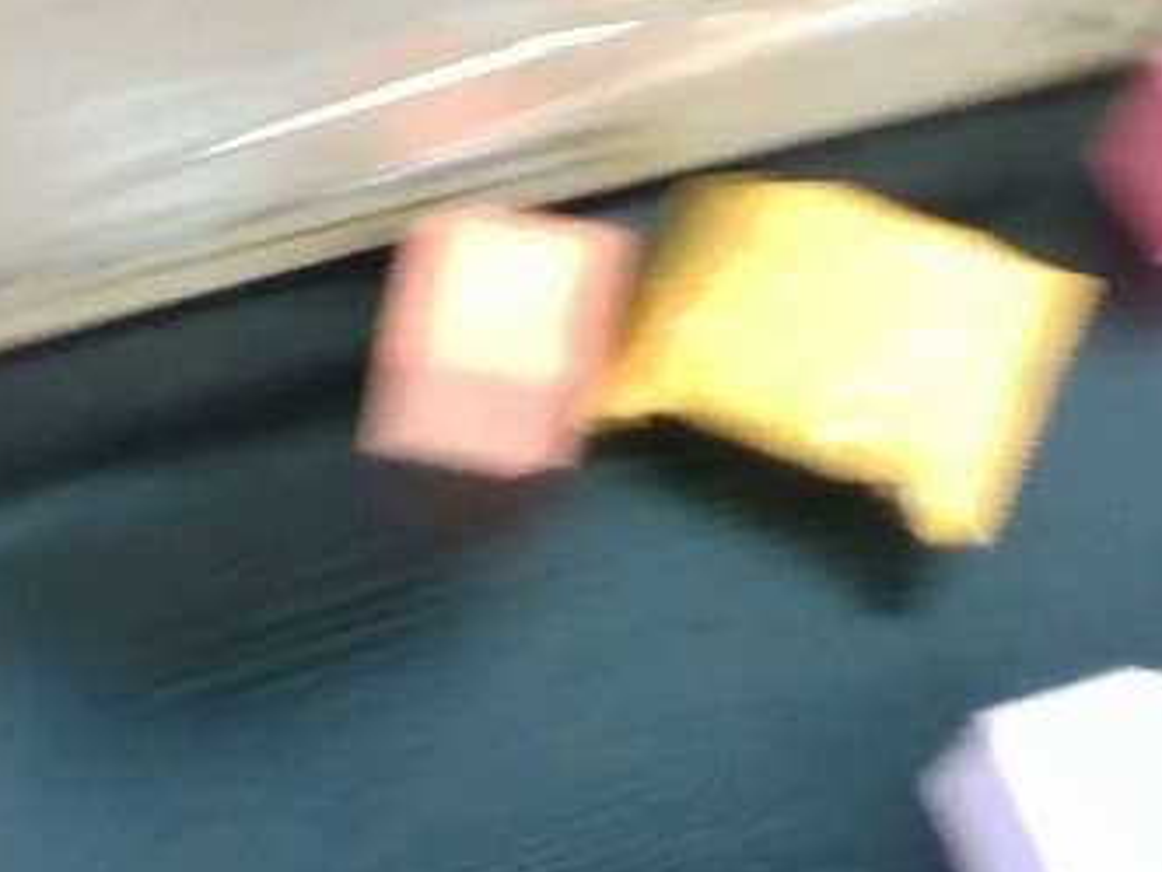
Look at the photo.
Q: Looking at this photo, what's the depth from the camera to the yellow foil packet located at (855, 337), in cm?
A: About 44.5cm.
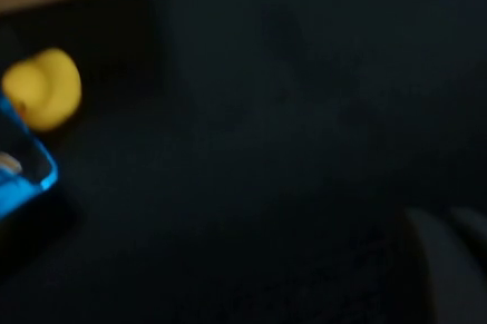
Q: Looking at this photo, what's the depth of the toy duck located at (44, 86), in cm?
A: About 40.7cm.
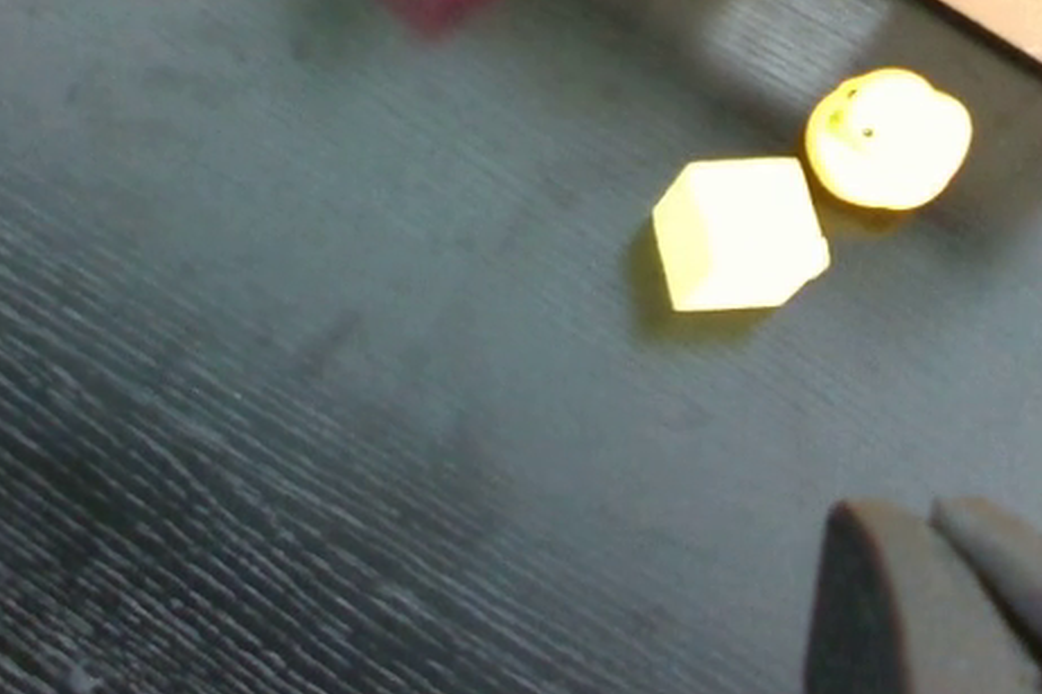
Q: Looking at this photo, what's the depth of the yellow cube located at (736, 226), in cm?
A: About 41.1cm.
